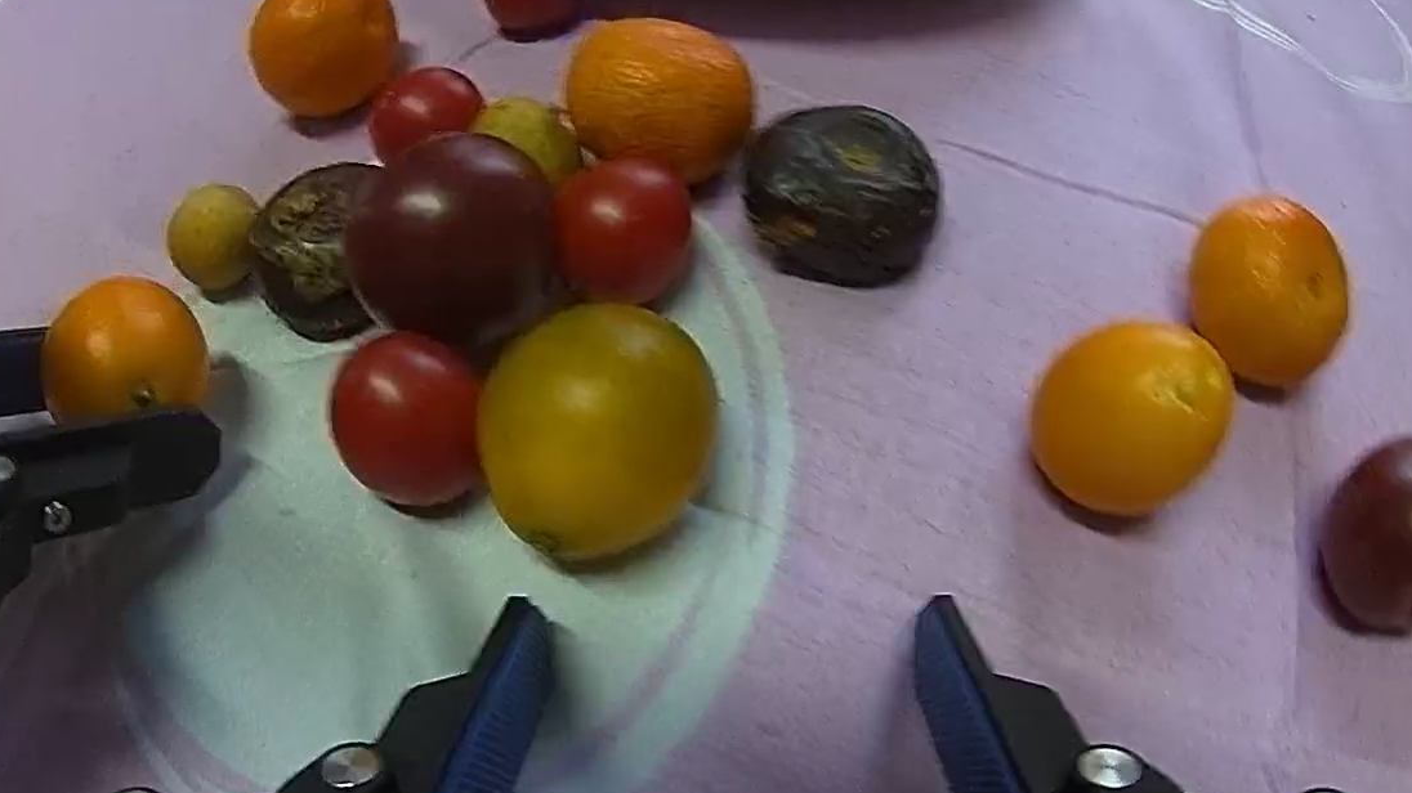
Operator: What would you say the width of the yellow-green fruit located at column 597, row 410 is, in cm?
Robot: Probably around 4 cm.
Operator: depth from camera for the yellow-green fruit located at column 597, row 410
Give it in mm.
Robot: Roughly 113 mm.
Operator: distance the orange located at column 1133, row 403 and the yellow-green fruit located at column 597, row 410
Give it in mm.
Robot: roughly 85 mm
